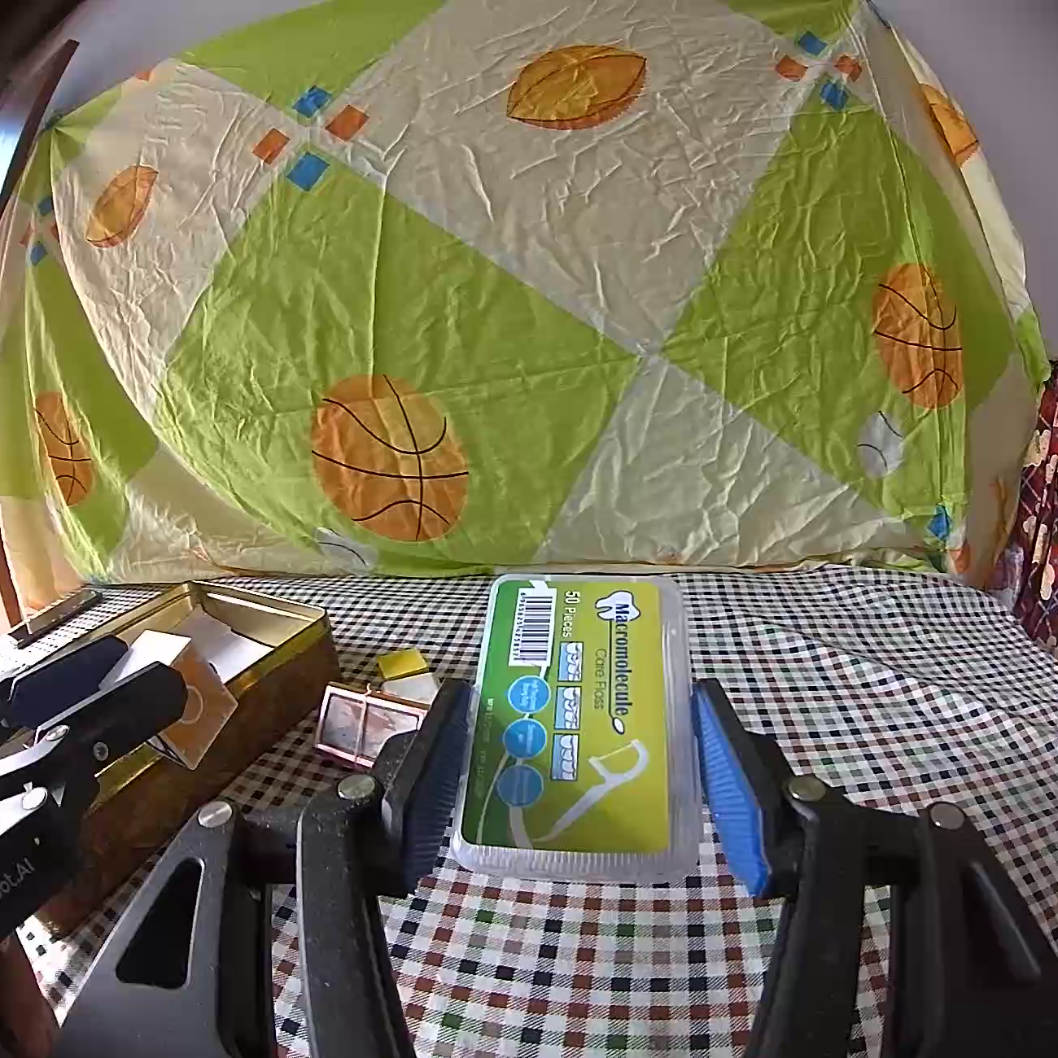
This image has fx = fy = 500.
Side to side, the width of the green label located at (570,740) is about 4.2 cm.
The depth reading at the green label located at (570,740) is 10.3 cm.
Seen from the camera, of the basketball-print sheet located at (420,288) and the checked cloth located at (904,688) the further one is the basketball-print sheet.
